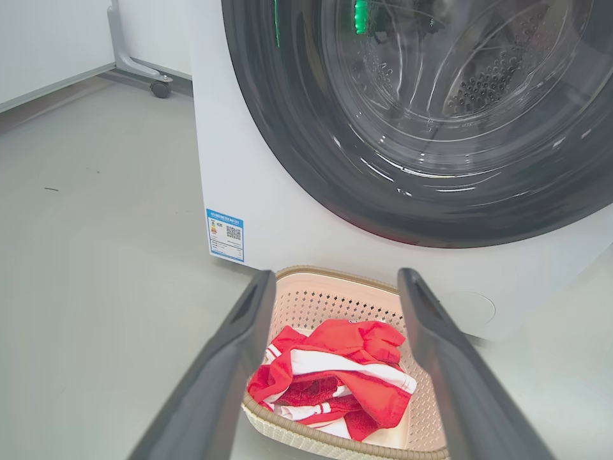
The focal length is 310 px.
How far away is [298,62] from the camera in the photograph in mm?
319

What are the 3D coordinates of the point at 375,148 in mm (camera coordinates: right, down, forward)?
(81, -95, 362)

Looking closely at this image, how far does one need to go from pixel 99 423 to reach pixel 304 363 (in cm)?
25.2

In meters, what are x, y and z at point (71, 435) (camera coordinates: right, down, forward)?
(-0.268, 0.234, 0.351)

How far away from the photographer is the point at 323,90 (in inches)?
13.24

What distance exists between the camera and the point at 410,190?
0.36 meters

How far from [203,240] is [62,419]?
1.074ft

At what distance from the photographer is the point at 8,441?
328mm

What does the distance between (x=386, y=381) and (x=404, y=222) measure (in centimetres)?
21.1

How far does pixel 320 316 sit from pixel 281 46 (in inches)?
14.61

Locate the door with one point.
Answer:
(318, 160)

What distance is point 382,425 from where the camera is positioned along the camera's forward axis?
38.0cm

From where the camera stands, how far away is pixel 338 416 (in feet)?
1.29

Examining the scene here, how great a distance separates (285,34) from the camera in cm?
30.4

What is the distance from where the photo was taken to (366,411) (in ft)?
1.26
